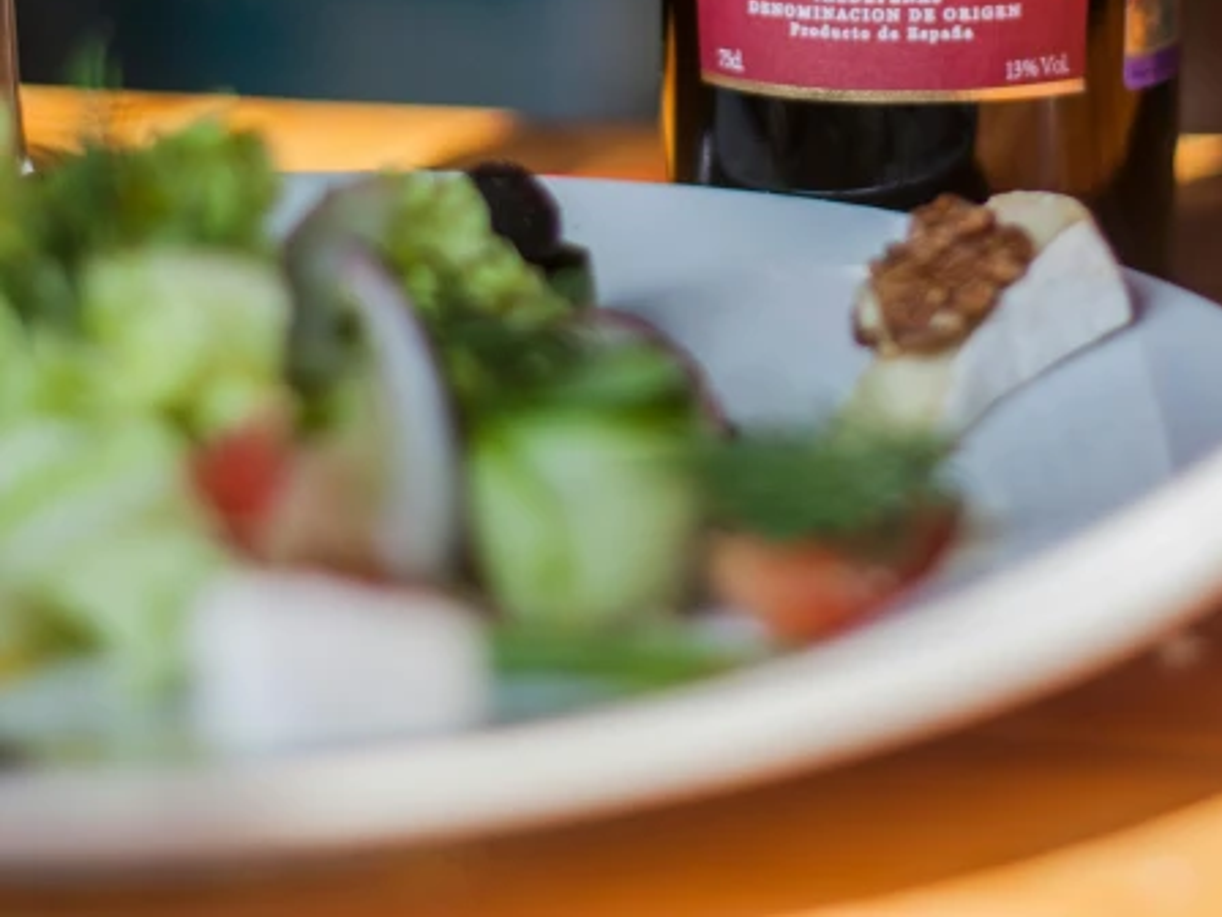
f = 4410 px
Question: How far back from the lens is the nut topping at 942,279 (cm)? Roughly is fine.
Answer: about 57 cm

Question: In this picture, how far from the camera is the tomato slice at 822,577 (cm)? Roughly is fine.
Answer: about 49 cm

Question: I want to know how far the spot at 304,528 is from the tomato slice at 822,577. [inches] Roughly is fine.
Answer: about 2 in

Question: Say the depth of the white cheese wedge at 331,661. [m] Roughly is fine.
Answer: about 0.47 m

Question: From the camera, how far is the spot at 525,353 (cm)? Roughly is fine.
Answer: about 51 cm

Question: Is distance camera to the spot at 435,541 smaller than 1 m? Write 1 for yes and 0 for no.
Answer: 1

